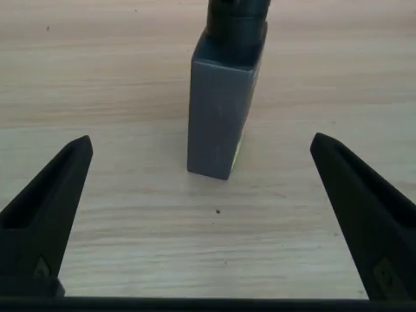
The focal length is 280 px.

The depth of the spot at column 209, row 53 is 14.8cm.
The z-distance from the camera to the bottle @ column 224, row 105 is 16.4cm.
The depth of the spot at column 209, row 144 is 19.1cm.
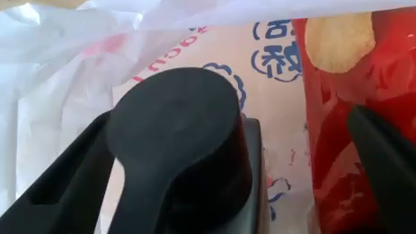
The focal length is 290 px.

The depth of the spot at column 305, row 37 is 11.9cm.
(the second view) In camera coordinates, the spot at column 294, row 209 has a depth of 16.8cm.
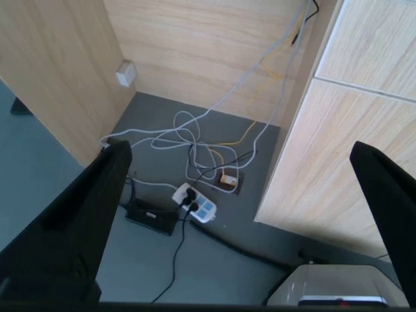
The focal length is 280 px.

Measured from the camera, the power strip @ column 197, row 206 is 102.1cm away.
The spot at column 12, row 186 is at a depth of 109.0cm.
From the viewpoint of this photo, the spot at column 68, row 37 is 88.3cm away.
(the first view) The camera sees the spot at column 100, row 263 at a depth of 16.9cm.
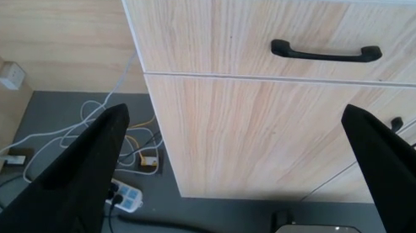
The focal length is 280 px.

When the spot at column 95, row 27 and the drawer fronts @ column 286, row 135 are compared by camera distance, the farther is the spot at column 95, row 27.
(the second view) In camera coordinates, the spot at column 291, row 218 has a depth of 16.6cm.
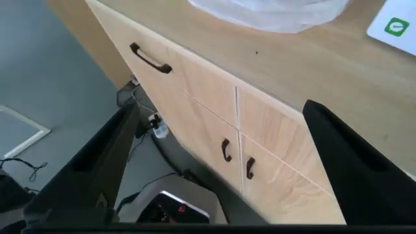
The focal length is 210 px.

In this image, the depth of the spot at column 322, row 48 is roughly 25.6cm.
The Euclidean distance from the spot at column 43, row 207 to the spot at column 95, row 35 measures 140.0cm.
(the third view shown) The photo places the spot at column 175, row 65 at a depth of 108.8cm.
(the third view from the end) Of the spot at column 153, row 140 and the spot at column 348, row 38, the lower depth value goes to the spot at column 348, row 38.
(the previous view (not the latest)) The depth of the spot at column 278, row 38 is 31.4cm.
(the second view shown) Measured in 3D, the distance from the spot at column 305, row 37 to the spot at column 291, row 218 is 10.3cm.
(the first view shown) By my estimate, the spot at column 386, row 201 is 8.9cm from the camera.
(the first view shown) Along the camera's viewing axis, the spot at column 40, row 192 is 8.2cm out.
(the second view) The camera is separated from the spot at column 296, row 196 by 17.0cm.
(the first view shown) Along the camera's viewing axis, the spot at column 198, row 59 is 14.5cm out.
